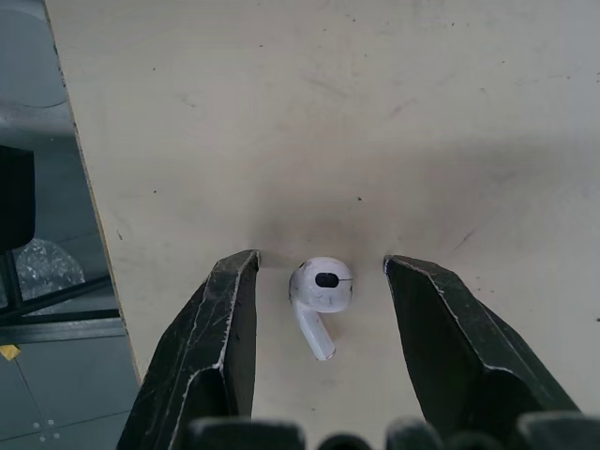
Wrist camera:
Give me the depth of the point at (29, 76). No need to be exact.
Roughly 22 cm from the viewpoint.
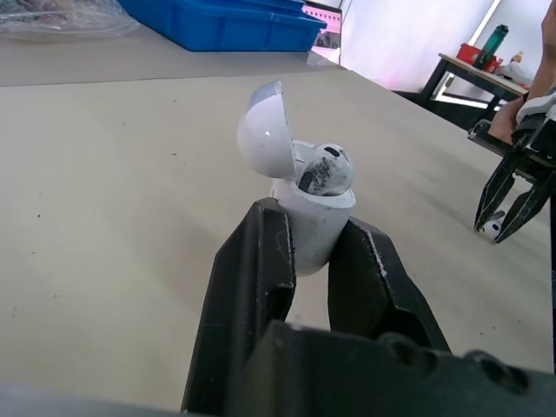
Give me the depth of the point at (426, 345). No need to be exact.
Roughly 6 cm from the viewpoint.
